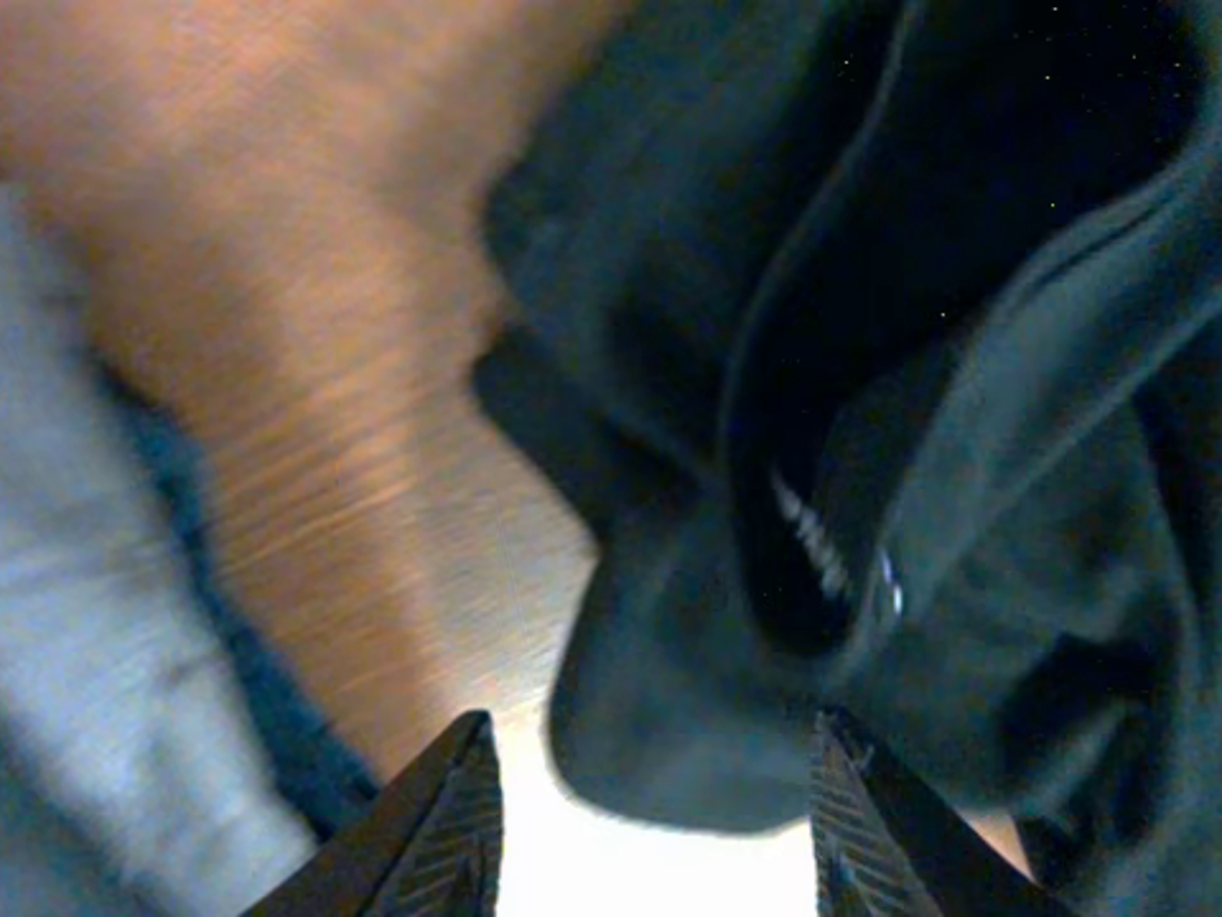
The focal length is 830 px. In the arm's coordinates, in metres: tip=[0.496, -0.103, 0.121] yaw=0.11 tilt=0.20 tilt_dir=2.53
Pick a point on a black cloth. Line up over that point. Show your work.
Black cloth: pixel (978, 378)
Going straight down, the gripper lands at: (712, 514)
Error right in the image ≈ 0.044 m
Error up in the image ≈ 0.032 m
Image right, in the arm's axes = (cos(yaw), sin(yaw)) = (cos(0.11), sin(0.11)) = (0.994, 0.110)
Image up, in the arm's axes = (-sin(yaw), cos(yaw)) = (-0.110, 0.994)
Move = error right × image right + error up × image up = 0.044 × (0.994, 0.110) + 0.032 × (-0.110, 0.994) = (0.040, 0.037) m
New position = tip + move = (0.496, -0.103) + (0.040, 0.037) = (0.536, -0.066) m
Length of the move = √(0.040² + 0.037²) = 0.054 m
Lined up before the move (within 0.02 m)? 0.054 ≥ 0.02, so no
